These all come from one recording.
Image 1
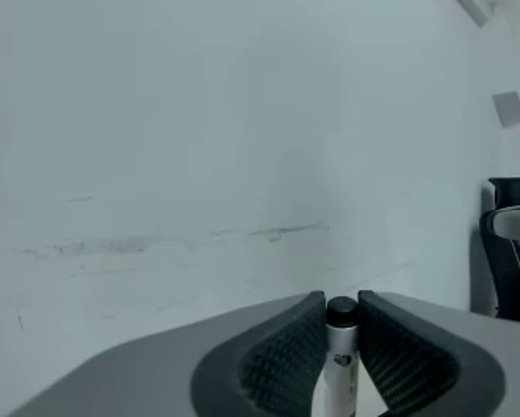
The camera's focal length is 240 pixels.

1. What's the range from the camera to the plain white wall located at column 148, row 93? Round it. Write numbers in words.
Thirty-four centimetres
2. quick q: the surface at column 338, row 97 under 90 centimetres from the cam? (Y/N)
Y
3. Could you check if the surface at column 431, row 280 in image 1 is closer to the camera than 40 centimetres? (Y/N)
N
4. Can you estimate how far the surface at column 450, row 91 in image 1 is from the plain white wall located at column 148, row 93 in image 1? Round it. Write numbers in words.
Ninety-two centimetres
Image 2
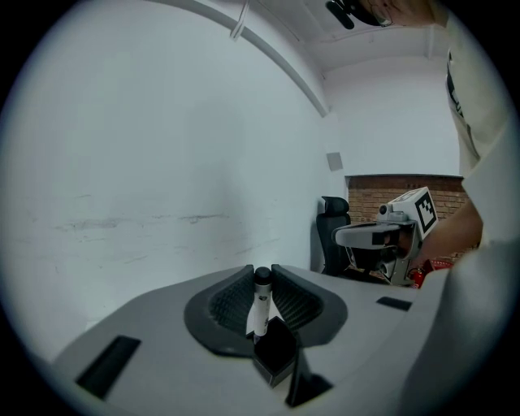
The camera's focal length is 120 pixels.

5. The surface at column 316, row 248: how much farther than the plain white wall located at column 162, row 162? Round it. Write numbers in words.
Seventy-six centimetres
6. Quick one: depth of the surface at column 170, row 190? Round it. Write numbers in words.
Twenty-nine centimetres
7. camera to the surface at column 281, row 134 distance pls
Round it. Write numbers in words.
Sixty-one centimetres
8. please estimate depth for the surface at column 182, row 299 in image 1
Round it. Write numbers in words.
Thirty-nine centimetres
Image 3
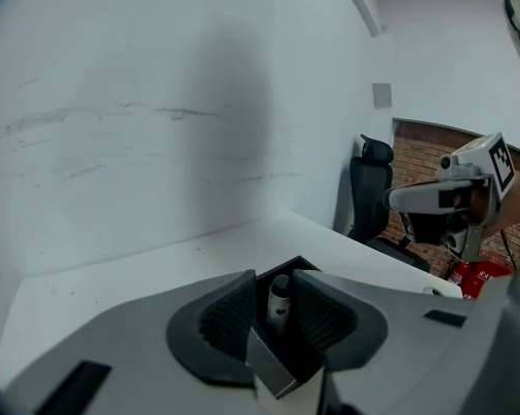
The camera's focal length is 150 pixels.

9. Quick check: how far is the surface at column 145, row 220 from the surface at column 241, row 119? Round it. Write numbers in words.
Thirty-one centimetres
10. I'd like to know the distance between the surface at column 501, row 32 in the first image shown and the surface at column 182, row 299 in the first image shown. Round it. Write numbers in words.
One hundred eighty-one centimetres
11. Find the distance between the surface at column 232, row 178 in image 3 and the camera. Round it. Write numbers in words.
Thirty-eight centimetres
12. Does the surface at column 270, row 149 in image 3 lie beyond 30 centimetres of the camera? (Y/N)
Y
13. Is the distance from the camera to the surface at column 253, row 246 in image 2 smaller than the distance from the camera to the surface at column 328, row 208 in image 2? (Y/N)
Y
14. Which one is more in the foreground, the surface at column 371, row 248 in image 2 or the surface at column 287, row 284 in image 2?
The surface at column 287, row 284 in image 2
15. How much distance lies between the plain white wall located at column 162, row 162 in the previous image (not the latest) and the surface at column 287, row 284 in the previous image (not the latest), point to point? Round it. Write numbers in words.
Thirty-eight centimetres
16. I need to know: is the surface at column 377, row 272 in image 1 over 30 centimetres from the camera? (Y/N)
Y
